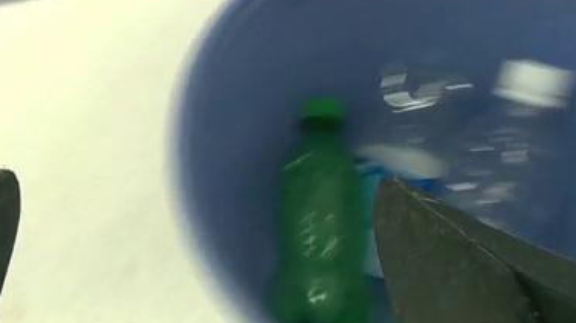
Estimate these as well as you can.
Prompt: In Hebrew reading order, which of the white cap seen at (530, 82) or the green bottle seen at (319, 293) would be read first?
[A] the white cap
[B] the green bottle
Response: [A]

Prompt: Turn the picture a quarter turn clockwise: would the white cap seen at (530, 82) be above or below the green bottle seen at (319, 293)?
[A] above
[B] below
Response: [B]

